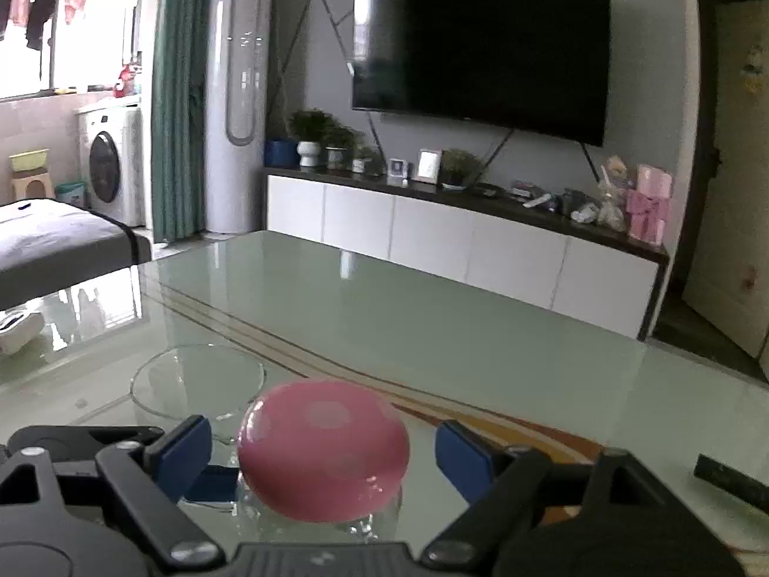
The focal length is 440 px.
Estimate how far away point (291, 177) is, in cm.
210.6
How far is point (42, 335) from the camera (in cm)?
43.3
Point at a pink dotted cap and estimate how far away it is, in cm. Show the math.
Position in the image: (324, 450)
Endpoints: (238, 451), (409, 451)
Span in pixels = 409 - 238 = 171 px
Real span ≈ 5.2 cm
Depth = focal length · real span / span in pixels = 440 · 5.2 / 171 = 13.4 cm
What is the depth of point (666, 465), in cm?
27.9
